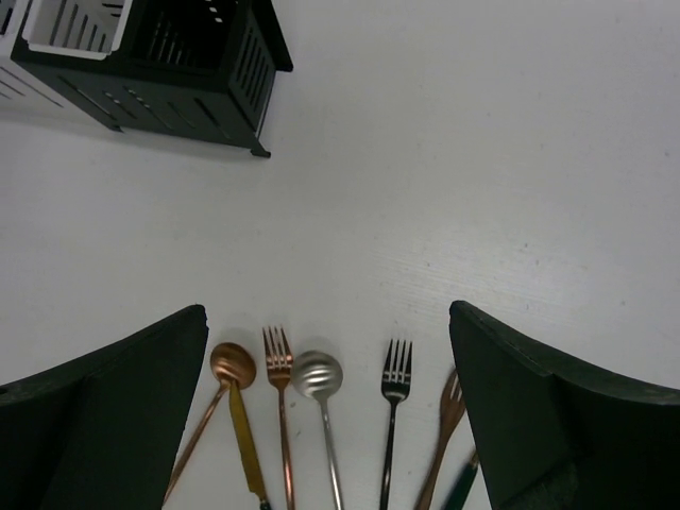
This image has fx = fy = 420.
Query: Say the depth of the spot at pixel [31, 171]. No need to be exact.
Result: I'd estimate 18 inches.
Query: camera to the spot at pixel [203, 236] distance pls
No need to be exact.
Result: 17 inches or so.
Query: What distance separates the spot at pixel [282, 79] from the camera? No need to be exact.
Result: Somewhere near 18 inches.
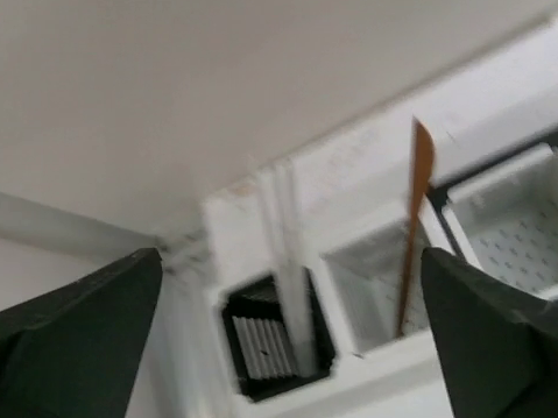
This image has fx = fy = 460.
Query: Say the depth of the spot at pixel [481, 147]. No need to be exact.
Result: I'd estimate 17 inches.
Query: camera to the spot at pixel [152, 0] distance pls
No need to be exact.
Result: 12 inches or so.
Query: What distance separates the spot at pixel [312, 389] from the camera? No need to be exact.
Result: Somewhere near 12 inches.
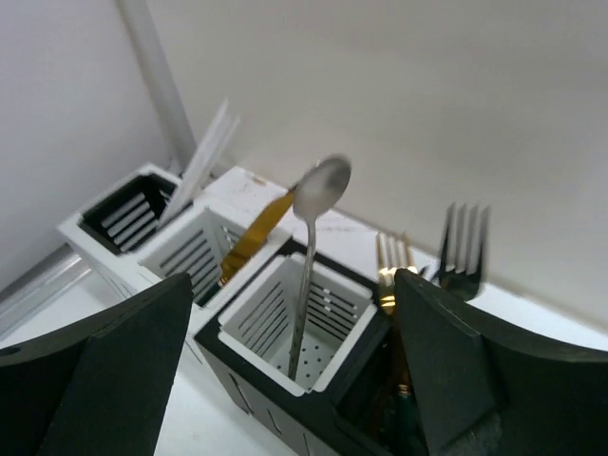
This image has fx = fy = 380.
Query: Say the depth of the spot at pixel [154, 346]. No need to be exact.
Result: I'd estimate 4 inches.
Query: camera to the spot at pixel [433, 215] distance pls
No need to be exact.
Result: 16 inches or so.
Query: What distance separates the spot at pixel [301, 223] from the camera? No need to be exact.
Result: Somewhere near 19 inches.
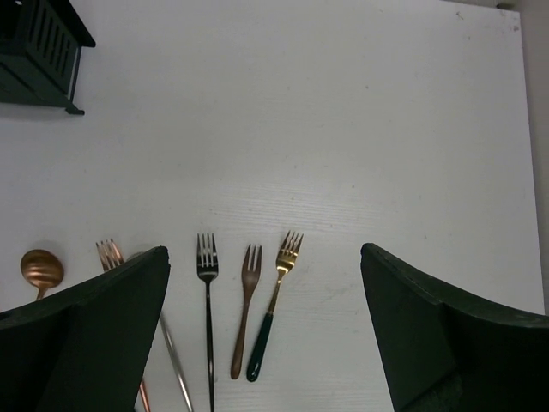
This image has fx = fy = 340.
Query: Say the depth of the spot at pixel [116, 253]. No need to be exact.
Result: I'd estimate 16 inches.
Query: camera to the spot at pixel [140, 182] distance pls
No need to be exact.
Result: 17 inches or so.
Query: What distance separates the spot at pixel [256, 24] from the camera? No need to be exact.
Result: Somewhere near 20 inches.
